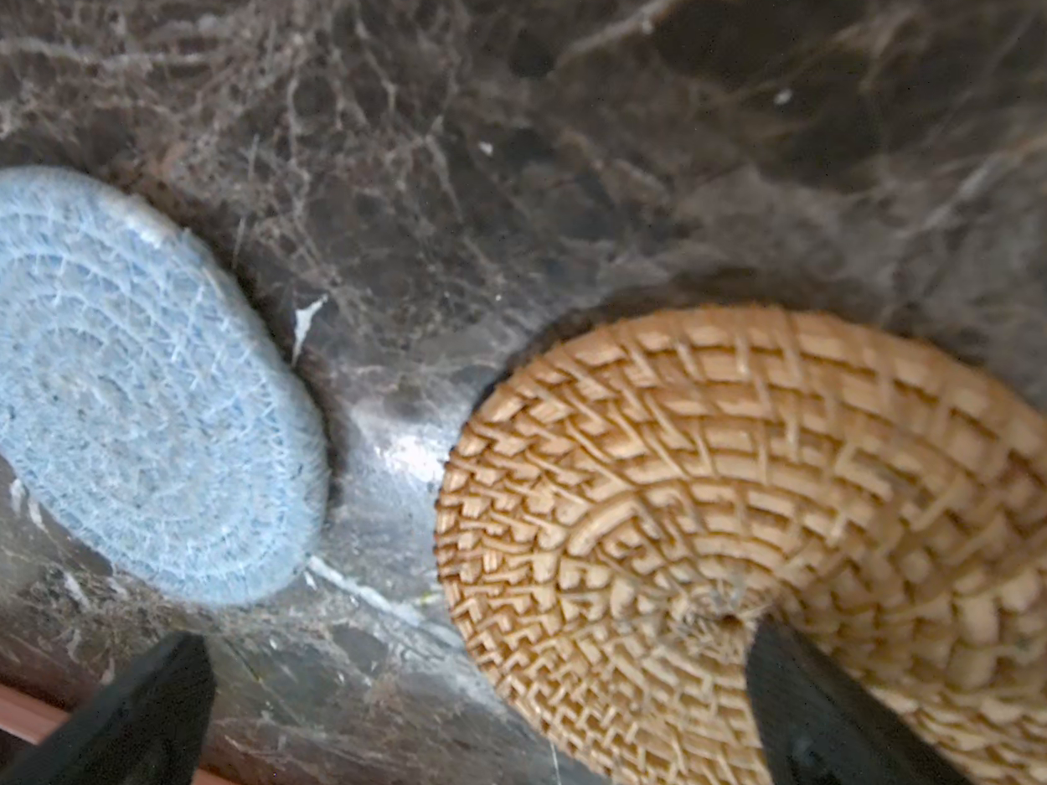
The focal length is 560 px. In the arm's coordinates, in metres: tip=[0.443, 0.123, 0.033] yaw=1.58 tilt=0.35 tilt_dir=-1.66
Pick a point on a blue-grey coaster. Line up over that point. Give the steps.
Blue-grey coaster: pixel (148, 414)
Going straight down, the gripper lands at: (506, 596)
Offset right in the picture ≈ -0.084 m
Offset up in the picture ≈ 0.019 m
Picture right, in the arm's axes = (cos(yaw), sin(yaw)) = (cos(1.58), sin(1.58)) = (-0.009, 1.000)
Picture up, in the arm's axes = (-sin(yaw), cos(yaw)) = (-1.000, -0.009)
Move = offset right · picture right + offset up · picture up = -0.084 · (-0.009, 1.000) + 0.019 · (-1.000, -0.009) = (-0.018, -0.084) m
New position = tip + move = (0.443, 0.123) + (-0.018, -0.084) = (0.425, 0.039) m
Distance to move = √((-0.018)² + (-0.084)²) = 0.086 m
Lined up before the move (within 0.02 m)? 0.086 ≥ 0.02, so no
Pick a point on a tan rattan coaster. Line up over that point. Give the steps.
Tan rattan coaster: pixel (718, 466)
Going straight down, the gripper lands at: (506, 596)
Offset right in the picture ≈ 0.032 m
Offset up in the picture ≈ 0.035 m
Picture right, in the arm's axes = (cos(yaw), sin(yaw)) = (cos(1.58), sin(1.58)) = (-0.009, 1.000)
Picture up, in the arm's axes = (-sin(yaw), cos(yaw)) = (-1.000, -0.009)
Move = offset right · picture right + offset up · picture up = 0.032 · (-0.009, 1.000) + 0.035 · (-1.000, -0.009) = (-0.035, 0.032) m
New position = tip + move = (0.443, 0.123) + (-0.035, 0.032) = (0.408, 0.155) m
Distance to move = √((-0.035)² + 0.032²) = 0.047 m
Lined up before the move (within 0.02 m)? 0.047 ≥ 0.02, so no
